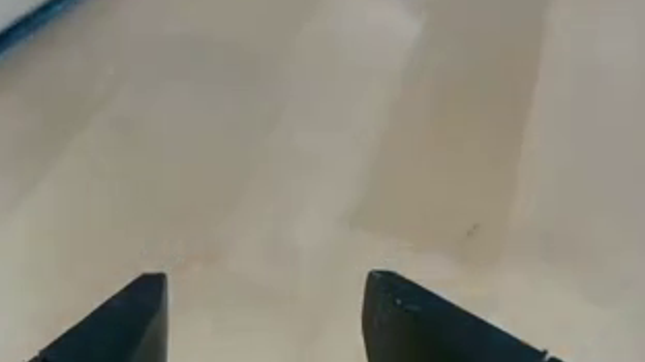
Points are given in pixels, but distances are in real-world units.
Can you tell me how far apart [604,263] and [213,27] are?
0.540 feet

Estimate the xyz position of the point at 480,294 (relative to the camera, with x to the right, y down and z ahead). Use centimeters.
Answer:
(4.5, 3.3, 20.6)

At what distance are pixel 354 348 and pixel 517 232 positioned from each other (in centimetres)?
7.2

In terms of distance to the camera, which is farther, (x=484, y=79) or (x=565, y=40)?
(x=565, y=40)

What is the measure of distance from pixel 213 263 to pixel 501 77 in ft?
0.48

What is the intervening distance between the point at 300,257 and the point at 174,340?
0.05m

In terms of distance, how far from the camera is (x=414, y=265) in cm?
20.8

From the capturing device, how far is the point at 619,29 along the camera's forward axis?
1.044 ft

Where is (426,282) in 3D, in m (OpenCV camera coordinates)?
(0.029, 0.030, 0.205)

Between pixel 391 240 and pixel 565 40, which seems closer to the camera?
pixel 391 240

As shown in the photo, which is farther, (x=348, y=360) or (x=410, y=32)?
(x=410, y=32)

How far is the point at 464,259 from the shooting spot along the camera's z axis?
21.4 cm

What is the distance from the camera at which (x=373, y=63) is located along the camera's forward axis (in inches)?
10.80

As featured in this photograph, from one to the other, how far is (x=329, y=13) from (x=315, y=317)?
15.1 centimetres

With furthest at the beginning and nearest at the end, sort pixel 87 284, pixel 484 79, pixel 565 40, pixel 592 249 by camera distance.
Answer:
1. pixel 565 40
2. pixel 484 79
3. pixel 592 249
4. pixel 87 284

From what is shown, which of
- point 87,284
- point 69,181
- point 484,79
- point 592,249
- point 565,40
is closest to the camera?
point 87,284

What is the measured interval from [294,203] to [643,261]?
109mm

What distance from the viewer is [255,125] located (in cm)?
23.8

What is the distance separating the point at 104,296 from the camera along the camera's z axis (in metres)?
0.18

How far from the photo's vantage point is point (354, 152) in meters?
0.24

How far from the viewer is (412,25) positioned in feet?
0.97

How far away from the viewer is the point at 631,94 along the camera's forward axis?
28.7 centimetres

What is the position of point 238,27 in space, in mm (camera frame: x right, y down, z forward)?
(-35, -63, 276)
